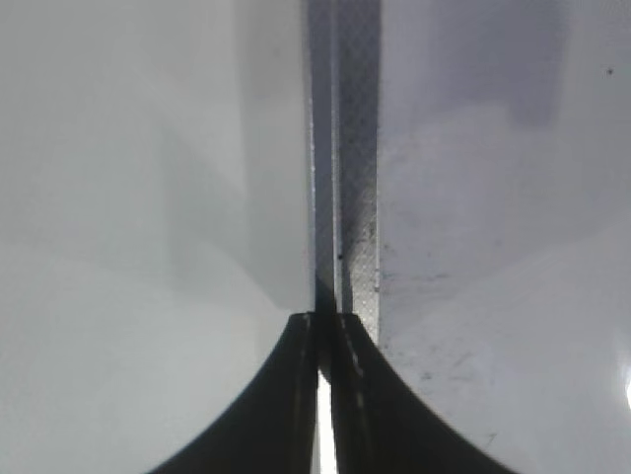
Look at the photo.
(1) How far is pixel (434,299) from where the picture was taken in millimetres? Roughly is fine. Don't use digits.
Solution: One hundred thirty-nine millimetres.
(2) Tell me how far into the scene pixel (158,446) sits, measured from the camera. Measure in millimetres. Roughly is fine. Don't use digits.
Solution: One hundred seventy-one millimetres.
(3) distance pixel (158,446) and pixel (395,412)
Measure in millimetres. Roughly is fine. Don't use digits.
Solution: One hundred twenty-seven millimetres.
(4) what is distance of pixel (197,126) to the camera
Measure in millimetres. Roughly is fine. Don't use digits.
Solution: One hundred forty-three millimetres.
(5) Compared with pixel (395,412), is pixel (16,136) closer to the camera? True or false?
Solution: False.
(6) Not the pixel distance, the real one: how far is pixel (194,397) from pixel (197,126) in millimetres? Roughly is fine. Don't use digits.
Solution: Ninety-two millimetres.
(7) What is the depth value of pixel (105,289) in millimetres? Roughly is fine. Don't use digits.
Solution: One hundred fifty-four millimetres.
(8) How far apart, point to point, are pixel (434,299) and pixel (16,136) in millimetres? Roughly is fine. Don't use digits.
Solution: One hundred twenty-eight millimetres.
